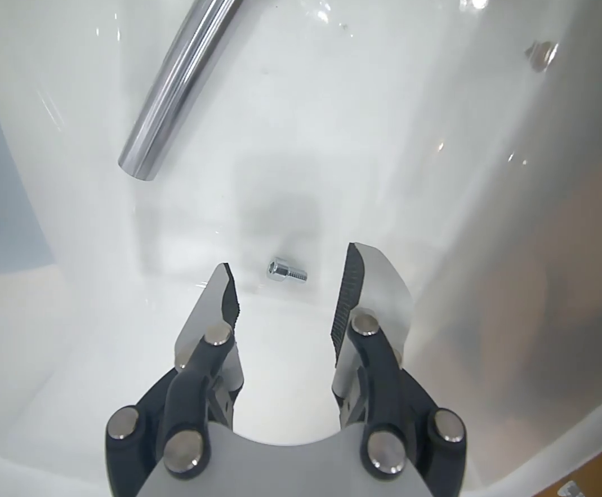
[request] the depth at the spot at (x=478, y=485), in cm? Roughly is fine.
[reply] Approx. 9 cm.
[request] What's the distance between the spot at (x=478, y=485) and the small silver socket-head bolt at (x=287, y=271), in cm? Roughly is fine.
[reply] Approx. 12 cm.
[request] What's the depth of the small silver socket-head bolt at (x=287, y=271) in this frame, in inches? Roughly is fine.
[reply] Approx. 6 in.
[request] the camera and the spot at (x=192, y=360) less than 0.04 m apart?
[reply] No.
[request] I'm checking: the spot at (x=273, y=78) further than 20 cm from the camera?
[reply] No.
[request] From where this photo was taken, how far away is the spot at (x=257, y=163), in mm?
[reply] Approx. 135 mm.
